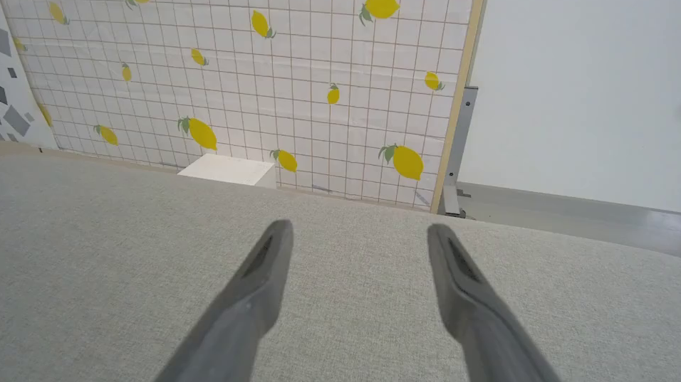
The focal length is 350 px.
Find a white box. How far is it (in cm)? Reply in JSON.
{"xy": [228, 169], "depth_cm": 98.1}
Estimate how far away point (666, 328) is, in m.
0.295
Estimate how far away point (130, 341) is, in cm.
24.7
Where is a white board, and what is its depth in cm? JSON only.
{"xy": [636, 77], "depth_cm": 85.7}
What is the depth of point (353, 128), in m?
0.908
